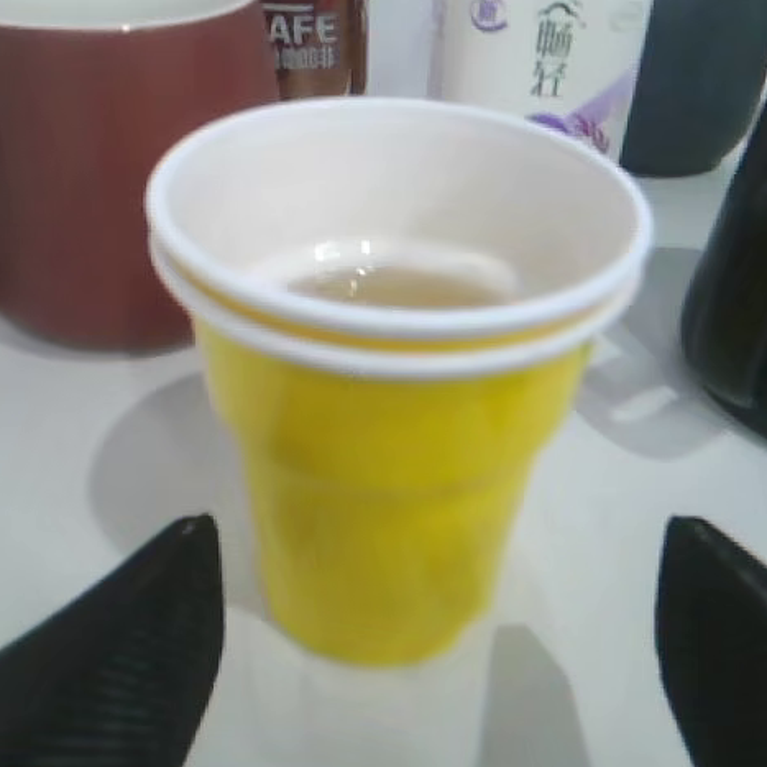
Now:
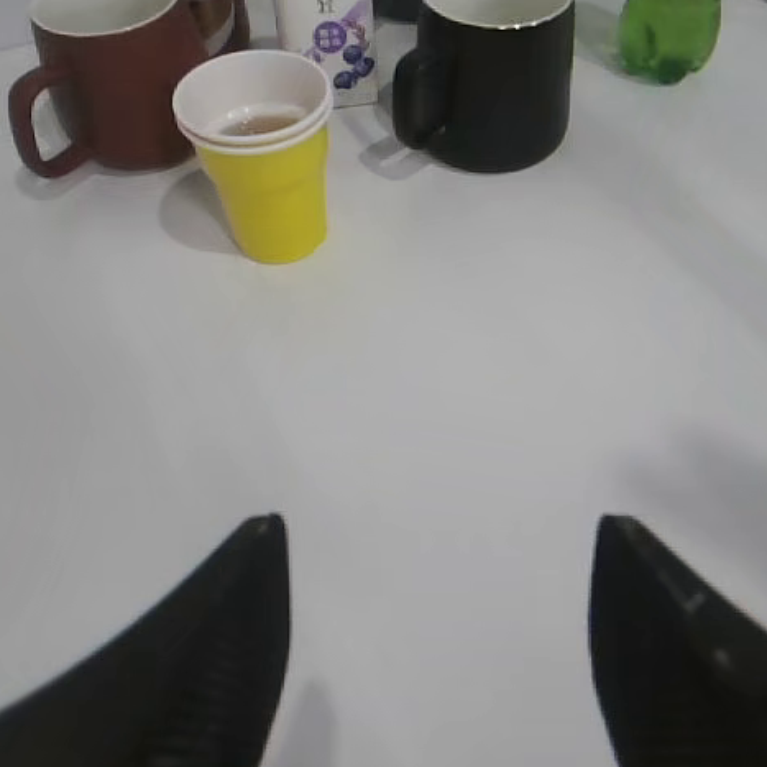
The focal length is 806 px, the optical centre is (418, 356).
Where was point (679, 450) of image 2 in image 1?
out of view
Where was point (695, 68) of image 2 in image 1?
out of view
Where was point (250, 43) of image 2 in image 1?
hidden
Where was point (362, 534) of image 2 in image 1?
out of view
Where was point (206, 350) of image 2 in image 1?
out of view
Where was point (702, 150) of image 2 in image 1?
out of view
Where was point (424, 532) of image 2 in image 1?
out of view
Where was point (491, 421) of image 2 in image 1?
out of view
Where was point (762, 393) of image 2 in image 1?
out of view
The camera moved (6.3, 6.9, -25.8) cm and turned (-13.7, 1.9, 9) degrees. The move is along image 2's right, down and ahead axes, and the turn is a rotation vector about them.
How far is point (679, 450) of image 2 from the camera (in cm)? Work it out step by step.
Match in image 1: out of view, so can't triangulate
Depth ≈ 32.9 cm
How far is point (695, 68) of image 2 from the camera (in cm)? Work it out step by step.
Match in image 1: out of view, so can't triangulate
Depth ≈ 49.7 cm
